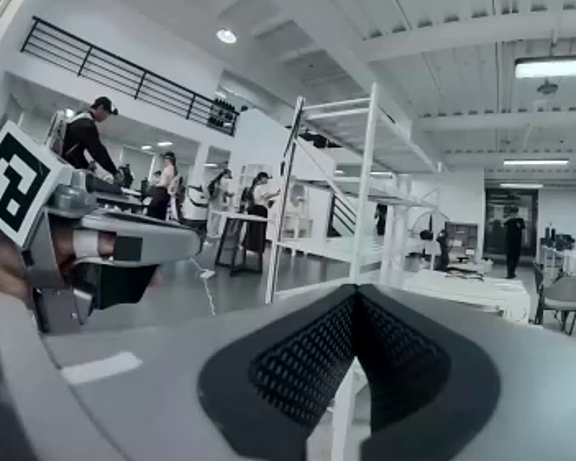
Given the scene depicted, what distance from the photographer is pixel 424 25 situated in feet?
4.402

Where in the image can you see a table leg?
(342, 425)

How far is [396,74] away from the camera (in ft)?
7.179

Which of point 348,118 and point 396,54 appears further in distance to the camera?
point 396,54

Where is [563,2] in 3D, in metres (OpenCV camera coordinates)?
(1.779, -1.460, 0.493)

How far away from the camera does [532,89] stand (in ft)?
5.068

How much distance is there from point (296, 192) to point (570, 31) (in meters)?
4.936

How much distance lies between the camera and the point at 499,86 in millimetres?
1748

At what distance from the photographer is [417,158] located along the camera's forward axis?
197.2cm

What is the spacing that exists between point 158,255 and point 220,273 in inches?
123.82

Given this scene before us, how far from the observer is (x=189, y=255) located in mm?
226

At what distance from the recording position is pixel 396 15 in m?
1.343

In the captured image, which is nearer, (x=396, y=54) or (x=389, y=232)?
(x=396, y=54)

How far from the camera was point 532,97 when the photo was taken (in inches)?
66.36

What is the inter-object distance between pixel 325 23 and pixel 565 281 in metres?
3.294

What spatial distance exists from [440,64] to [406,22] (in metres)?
0.723

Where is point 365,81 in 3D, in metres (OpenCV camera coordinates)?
(0.736, -1.526, 2.138)

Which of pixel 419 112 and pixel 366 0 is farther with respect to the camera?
pixel 419 112
